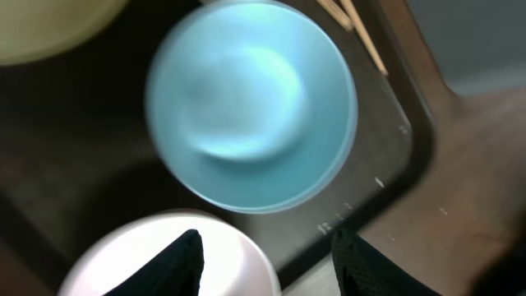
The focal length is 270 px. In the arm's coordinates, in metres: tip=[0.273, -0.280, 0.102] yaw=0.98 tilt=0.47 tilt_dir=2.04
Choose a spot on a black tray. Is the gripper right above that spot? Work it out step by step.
Black tray: pixel (86, 180)
Spot straight below the gripper: (236, 200)
Gap right in the picture ≈ -0.094 m
Gap up in the picture ≈ 0.007 m
Picture right, in the arm's axes = (cos(yaw), sin(yaw)) = (cos(0.98), sin(0.98)) = (0.557, 0.830)
Picture up, in the arm's axes = (-sin(yaw), cos(yaw)) = (-0.830, 0.557)
Move = gap right * picture right + gap up * picture up = -0.094 * (0.557, 0.830) + 0.007 * (-0.830, 0.557) = (-0.058, -0.074) m
Goal = tip + move = (0.273, -0.280) + (-0.058, -0.074) = (0.215, -0.354) m
Distance to move = sqrt((-0.058)^2 + (-0.074)^2) = 0.094 m
Lined up (within 0.02 m)? 0.094 >= 0.02, so no
